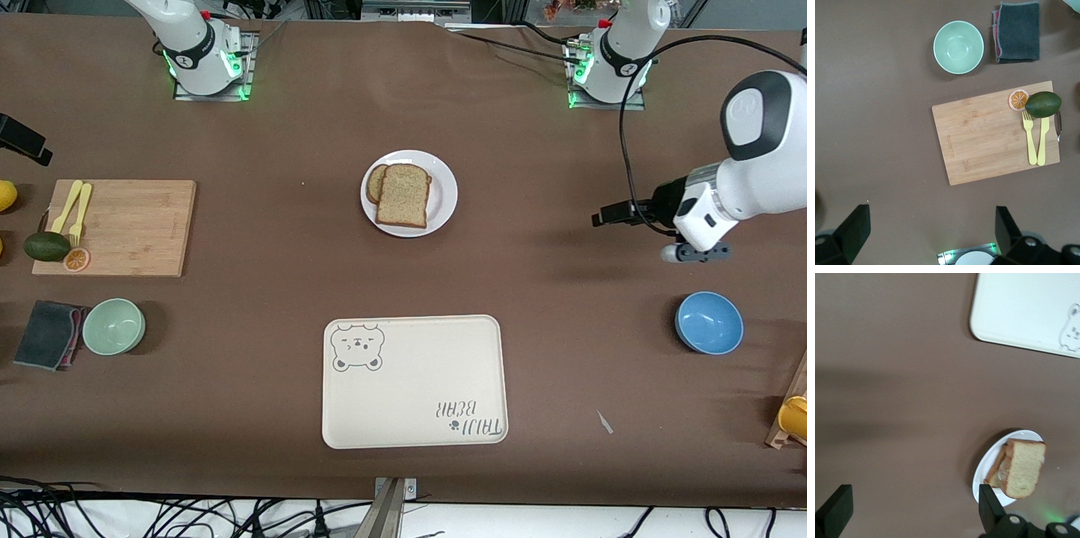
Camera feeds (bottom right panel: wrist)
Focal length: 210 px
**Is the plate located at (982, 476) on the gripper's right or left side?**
right

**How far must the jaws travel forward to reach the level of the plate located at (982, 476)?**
about 35.1 centimetres

